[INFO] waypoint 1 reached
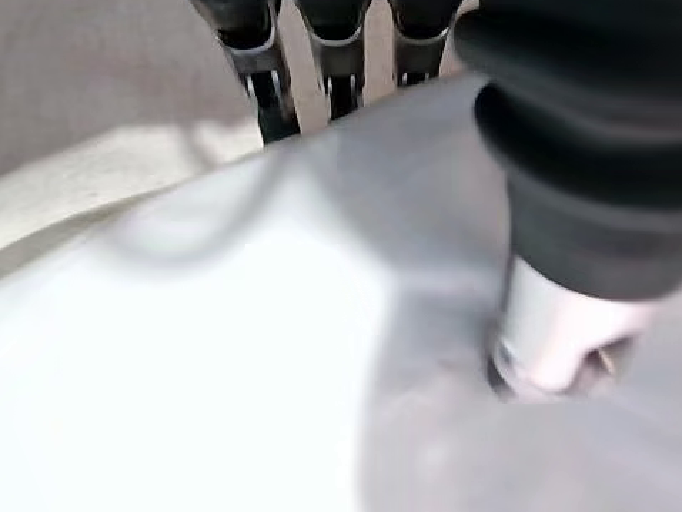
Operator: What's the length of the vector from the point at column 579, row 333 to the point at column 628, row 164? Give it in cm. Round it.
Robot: 4
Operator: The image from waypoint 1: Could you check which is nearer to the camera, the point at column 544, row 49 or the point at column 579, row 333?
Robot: point at column 544, row 49
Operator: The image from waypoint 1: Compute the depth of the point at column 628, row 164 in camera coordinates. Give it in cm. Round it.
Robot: 7
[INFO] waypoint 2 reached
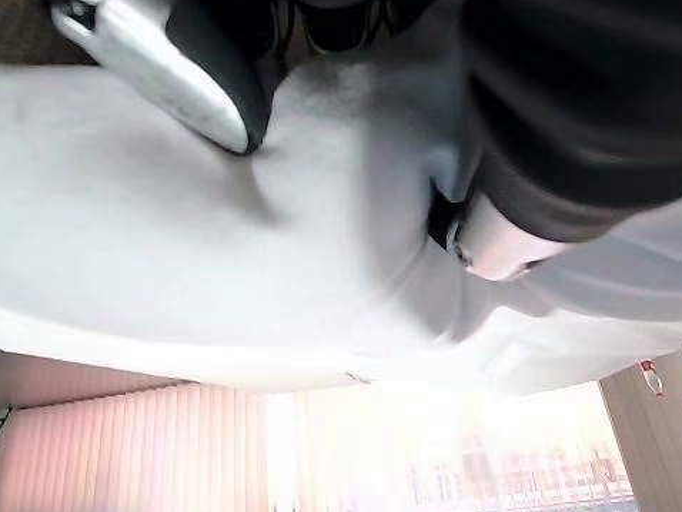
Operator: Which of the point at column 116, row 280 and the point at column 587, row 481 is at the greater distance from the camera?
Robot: point at column 587, row 481
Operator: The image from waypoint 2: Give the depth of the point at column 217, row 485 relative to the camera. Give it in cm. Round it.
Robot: 221
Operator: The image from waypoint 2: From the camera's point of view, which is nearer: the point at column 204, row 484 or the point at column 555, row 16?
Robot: point at column 555, row 16
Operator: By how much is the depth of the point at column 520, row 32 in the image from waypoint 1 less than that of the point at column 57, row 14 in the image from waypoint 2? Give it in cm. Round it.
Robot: 6
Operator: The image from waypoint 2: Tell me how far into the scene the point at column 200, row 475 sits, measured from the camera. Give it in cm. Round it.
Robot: 224
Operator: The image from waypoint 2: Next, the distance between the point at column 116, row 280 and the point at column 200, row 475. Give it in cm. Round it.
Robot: 244
